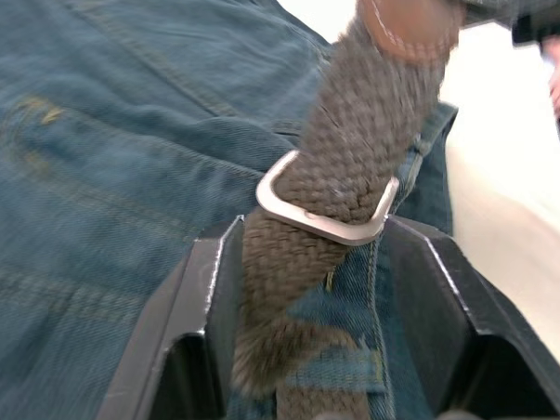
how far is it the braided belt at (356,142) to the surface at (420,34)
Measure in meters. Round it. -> 0.03
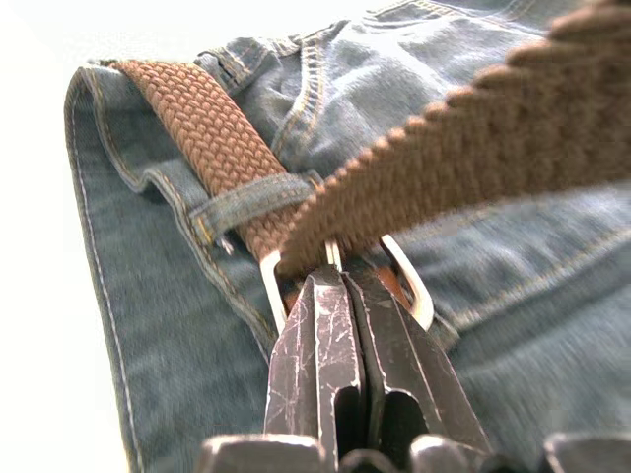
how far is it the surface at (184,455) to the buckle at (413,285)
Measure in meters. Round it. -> 0.07
